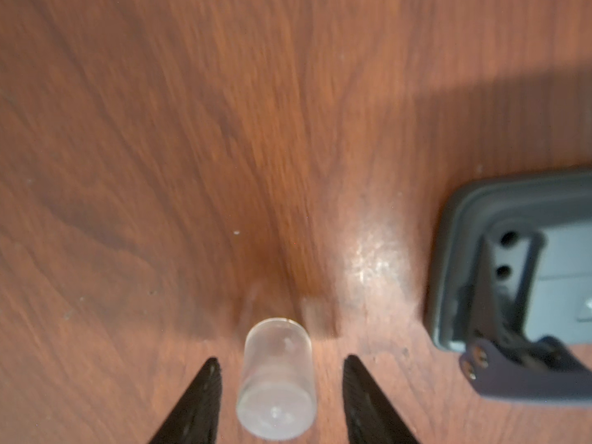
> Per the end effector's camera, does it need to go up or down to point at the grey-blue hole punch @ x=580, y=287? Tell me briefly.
Up, toward the grey-blue hole punch @ x=580, y=287.
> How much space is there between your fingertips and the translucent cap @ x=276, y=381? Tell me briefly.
It's 1 centimeter.
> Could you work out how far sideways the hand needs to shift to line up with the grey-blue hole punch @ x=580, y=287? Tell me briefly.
10 centimeters to the right, roughly.
